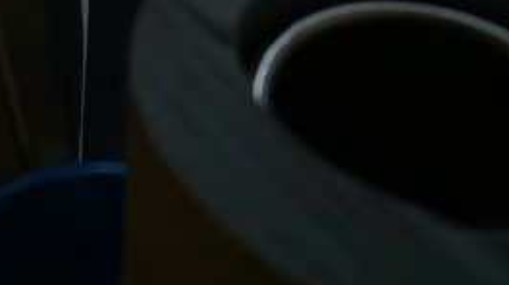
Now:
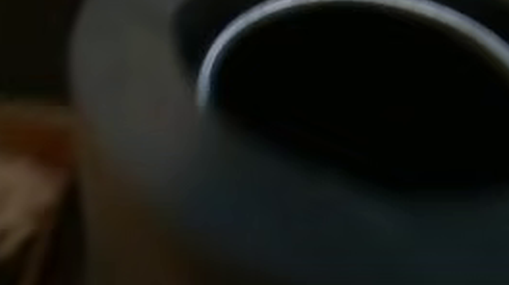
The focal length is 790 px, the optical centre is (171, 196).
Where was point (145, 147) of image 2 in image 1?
moved
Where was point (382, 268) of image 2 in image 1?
on the gripper
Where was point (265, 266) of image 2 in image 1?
on the gripper
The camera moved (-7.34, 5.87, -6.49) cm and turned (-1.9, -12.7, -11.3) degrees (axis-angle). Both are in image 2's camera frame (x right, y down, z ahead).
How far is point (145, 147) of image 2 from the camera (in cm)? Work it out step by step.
Same point in image 1: it moved, so can't triangulate
Estimated depth ≈ 4.4 cm
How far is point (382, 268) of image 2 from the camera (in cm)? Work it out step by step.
Same point in image 1: it moves with the camera, so can't triangulate
Estimated depth ≈ 4.1 cm
